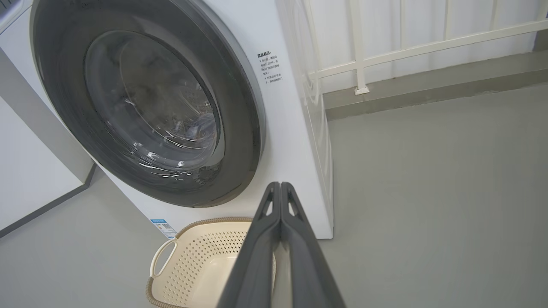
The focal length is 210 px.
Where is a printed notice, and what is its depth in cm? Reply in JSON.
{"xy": [269, 63], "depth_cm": 31.9}
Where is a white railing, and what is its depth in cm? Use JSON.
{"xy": [495, 33], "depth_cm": 84.8}
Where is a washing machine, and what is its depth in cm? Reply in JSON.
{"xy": [236, 108], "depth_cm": 32.5}
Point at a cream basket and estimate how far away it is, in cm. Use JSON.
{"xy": [187, 285], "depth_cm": 54.8}
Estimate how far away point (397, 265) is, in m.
0.454
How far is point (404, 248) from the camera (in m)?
0.479
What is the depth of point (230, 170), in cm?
40.2
